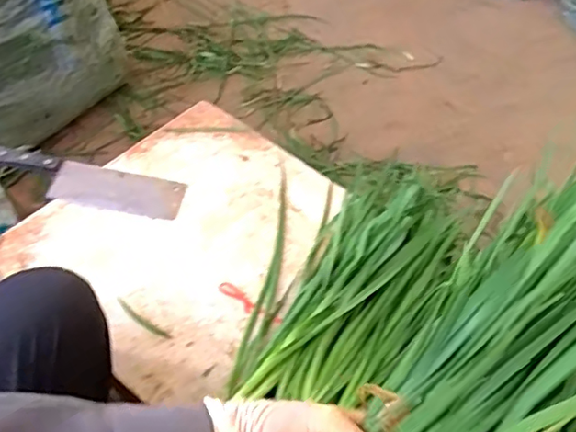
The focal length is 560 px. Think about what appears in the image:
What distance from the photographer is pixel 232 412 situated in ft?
1.359

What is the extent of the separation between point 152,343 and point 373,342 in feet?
0.814

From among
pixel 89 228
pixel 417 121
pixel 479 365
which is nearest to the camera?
pixel 479 365

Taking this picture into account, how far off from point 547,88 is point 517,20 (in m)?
0.346

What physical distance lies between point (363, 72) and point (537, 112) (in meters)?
0.467

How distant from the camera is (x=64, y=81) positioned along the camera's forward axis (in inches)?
43.39

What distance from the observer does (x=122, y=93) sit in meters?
1.333

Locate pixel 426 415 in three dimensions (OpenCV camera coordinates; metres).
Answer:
(0.090, 0.129, 0.363)

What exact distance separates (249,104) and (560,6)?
1.156 m

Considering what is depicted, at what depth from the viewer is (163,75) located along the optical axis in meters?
1.387

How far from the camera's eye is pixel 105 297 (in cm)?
67.1

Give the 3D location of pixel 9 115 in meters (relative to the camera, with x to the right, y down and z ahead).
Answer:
(-0.519, -0.188, 1.052)

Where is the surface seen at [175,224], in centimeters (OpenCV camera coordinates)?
(-15.0, 1.2, 74.7)

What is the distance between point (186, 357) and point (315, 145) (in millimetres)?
754

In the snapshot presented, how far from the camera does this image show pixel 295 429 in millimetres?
382

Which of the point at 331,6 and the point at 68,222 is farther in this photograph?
the point at 331,6

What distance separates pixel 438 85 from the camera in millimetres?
1504

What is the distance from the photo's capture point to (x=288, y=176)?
2.692 feet

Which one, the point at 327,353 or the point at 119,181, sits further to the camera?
the point at 119,181

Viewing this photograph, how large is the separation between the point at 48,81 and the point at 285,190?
1.888 ft

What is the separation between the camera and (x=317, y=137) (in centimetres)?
131.0

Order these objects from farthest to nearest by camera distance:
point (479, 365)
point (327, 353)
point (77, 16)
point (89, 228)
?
1. point (77, 16)
2. point (89, 228)
3. point (327, 353)
4. point (479, 365)
